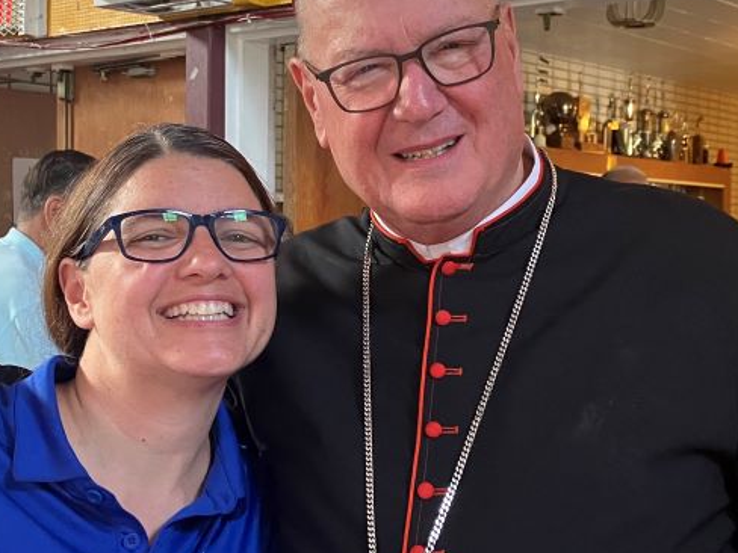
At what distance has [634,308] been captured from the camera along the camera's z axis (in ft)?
5.11

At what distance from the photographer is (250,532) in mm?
1594

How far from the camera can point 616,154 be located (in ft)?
24.6

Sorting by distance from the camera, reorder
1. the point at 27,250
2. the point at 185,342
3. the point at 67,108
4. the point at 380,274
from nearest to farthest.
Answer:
the point at 185,342 < the point at 380,274 < the point at 27,250 < the point at 67,108

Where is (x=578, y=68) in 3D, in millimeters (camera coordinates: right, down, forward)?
(1297, -1292, 7442)

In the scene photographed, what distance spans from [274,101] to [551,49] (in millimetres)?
3224

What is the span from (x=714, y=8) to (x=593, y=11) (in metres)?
0.58

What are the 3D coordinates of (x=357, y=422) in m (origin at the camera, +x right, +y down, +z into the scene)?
(-0.02, 0.20, 1.62)

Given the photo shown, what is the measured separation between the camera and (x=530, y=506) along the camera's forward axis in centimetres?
148

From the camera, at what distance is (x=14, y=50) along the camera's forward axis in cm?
454

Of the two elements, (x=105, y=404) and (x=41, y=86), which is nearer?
(x=105, y=404)

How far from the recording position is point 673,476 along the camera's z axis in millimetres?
1462

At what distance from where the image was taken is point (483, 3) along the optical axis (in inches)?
61.1

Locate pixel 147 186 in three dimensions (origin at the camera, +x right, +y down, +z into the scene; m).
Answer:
(-0.28, -0.11, 1.48)

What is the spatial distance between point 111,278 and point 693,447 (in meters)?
0.74

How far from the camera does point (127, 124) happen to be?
15.1 feet

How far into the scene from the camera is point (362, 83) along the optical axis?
1531 mm

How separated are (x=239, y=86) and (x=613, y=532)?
268 centimetres

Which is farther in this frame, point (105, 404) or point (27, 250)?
point (27, 250)

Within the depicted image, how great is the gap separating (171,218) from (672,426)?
2.16 feet

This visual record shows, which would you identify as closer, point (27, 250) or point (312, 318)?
point (312, 318)

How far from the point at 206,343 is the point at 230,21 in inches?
100

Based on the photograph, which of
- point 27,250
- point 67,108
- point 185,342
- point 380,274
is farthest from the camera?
point 67,108
